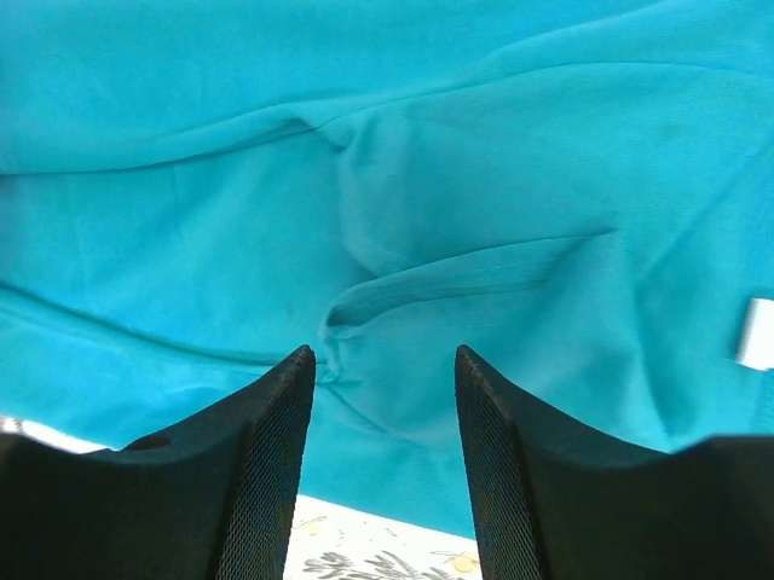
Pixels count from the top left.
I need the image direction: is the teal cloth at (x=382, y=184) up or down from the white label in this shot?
Up.
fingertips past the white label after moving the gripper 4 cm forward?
Yes.
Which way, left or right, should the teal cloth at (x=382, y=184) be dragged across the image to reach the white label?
Right.
